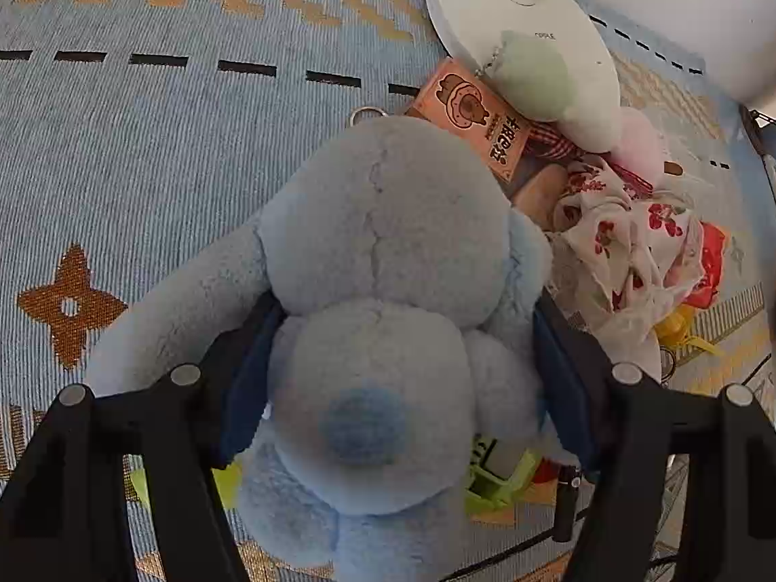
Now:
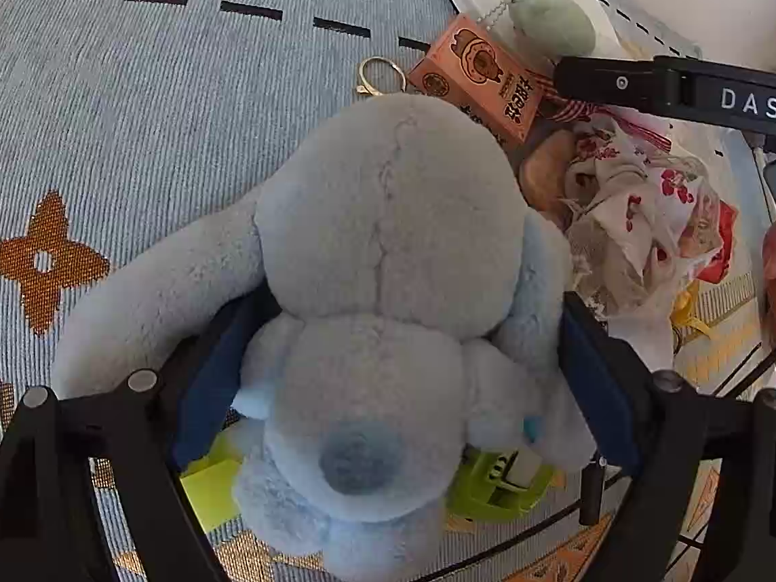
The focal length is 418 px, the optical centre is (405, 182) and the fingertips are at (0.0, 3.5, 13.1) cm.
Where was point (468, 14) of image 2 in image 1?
[455, 57]
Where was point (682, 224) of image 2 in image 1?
[670, 257]
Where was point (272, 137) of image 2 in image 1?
[270, 190]
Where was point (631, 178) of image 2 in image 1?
[614, 208]
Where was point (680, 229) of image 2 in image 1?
[667, 262]
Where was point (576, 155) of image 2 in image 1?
[566, 190]
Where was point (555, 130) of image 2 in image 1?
[545, 166]
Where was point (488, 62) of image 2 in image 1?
[474, 106]
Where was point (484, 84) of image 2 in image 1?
[470, 128]
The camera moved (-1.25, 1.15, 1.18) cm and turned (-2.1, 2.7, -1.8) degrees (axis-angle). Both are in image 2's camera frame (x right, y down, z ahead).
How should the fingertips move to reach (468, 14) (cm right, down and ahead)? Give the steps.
Match in image 1: (455, 57)
Lens distortion: too large to triangulate
Depth by eye ≈ 20.0 cm
Right of the camera ≈ 3.2 cm
Down from the camera ≈ -8.6 cm
Offset = (right, down, depth) - fingertips = (3.2, -8.6, 20.0) - (0.0, 3.5, 13.1) = (3.2, -12.1, 6.9) cm
Between the fingers? no
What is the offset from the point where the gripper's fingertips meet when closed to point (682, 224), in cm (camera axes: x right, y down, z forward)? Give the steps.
Match in image 1: (670, 257)
Lens distortion: too large to triangulate
Depth by eye ≈ 14.0 cm
Right of the camera ≈ 11.1 cm
Down from the camera ≈ 1.7 cm
Offset = (right, down, depth) - fingertips = (11.1, 1.7, 14.0) - (0.0, 3.5, 13.1) = (11.1, -1.8, 0.9) cm
Between the fingers? no
